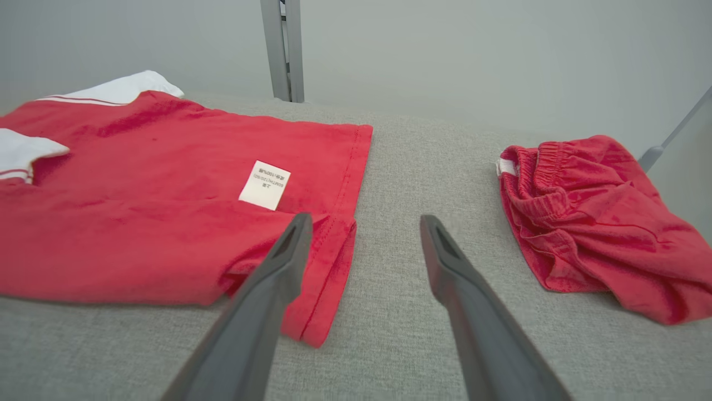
nearer of the spot at pixel 260,205 and the spot at pixel 52,157:
the spot at pixel 260,205
farther item, the spot at pixel 352,294 vs the spot at pixel 648,14:
the spot at pixel 648,14
the spot at pixel 161,39 to the spot at pixel 125,373 straight line:
28.6 in
the spot at pixel 52,157 distance from the spot at pixel 163,314:
8.4 in
measured depth of the spot at pixel 161,39:
23.8 in
larger camera distance the spot at pixel 163,314 or the spot at pixel 125,373:
the spot at pixel 163,314
